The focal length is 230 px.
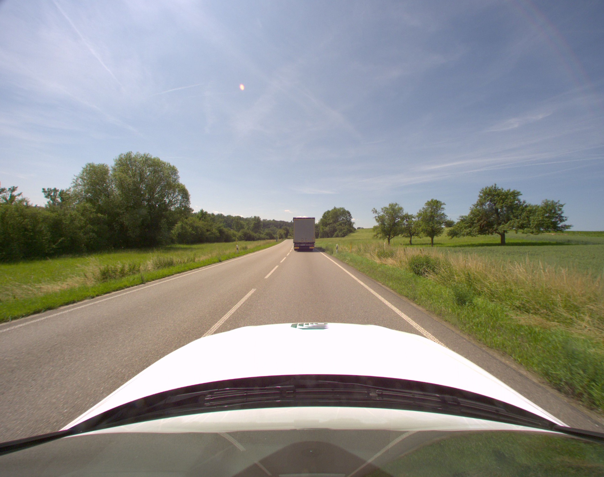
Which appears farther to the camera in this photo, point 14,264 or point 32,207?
point 32,207

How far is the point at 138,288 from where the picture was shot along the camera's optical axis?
7254 millimetres

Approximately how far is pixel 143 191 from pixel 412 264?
142ft

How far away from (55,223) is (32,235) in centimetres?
461

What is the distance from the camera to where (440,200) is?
2873 centimetres

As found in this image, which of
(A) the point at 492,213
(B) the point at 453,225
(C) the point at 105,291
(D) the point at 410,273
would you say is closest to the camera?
(C) the point at 105,291

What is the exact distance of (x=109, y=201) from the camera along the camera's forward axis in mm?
28899

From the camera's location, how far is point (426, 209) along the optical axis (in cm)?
2998

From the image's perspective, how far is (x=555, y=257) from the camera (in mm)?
14952

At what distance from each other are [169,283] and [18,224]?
2293cm

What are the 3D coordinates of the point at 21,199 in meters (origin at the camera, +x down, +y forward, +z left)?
(-3.54, 21.55, 27.16)

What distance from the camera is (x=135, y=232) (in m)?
30.6

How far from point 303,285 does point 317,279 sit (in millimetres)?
1243

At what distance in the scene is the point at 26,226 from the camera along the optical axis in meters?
20.1

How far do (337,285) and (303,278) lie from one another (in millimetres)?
1657

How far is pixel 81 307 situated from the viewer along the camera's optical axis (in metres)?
5.21

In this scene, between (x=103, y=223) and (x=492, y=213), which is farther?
(x=103, y=223)

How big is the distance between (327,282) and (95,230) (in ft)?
110

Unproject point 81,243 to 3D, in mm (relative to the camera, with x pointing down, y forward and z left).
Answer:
(686, 27045, 26842)

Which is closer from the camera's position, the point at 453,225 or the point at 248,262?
the point at 248,262

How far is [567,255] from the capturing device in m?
15.1

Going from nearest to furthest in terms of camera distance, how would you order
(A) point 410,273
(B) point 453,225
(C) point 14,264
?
1. (A) point 410,273
2. (C) point 14,264
3. (B) point 453,225

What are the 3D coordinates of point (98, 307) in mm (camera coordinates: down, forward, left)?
(1559, 5055, 4636)
